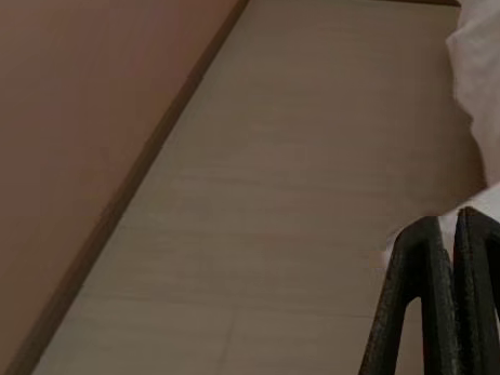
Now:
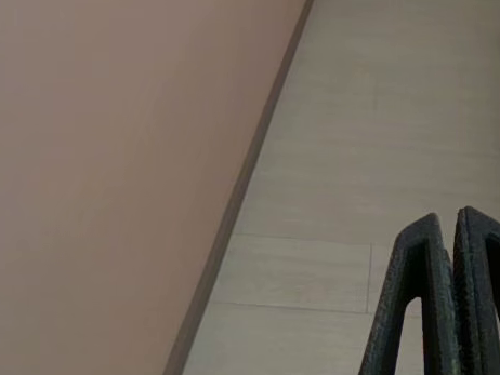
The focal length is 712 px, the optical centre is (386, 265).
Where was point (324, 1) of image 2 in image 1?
[251, 16]
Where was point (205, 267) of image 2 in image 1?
[21, 343]
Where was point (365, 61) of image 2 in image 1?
[282, 83]
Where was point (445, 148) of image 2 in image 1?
[349, 186]
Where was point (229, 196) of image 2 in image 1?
[73, 252]
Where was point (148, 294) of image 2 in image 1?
out of view
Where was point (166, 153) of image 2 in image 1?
out of view
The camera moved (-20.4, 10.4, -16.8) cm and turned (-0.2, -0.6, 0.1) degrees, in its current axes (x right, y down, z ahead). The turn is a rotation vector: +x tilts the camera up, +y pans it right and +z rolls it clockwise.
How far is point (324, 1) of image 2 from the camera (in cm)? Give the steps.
Match in image 1: (251, 16)
Lens distortion: small
With the camera's turn undone = (251, 16) rotated by (0.2, 0.6, -0.1) degrees = (258, 14)
Disparity in x = 258 - 324 = -66 px
Pixels from centre = 258 - 386 = -128 px
Depth = (focal length × move right - pixels from centre × move ahead) / disparity = (712 × (-20.4) - (-128) × (-16.8)) / (-66) = (-14524.8 - 2150.4) / (-66) = -16675.2 / (-66) = 252.7 cm
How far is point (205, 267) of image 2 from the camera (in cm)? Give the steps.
Match in image 1: (21, 343)
Lens distortion: small
With the camera's turn undone = (21, 343) rotated by (0.2, 0.6, -0.1) degrees = (31, 341)
Disparity in x = 31 - 205 = -174 px
Pixels from centre = 31 - 386 = -355 px
Depth = (focal length × move right - pixels from centre × move ahead) / disparity = (712 × (-20.4) - (-355) × (-16.8)) / (-174) = (-14524.8 - 5964) / (-174) = -20488.8 / (-174) = 117.8 cm
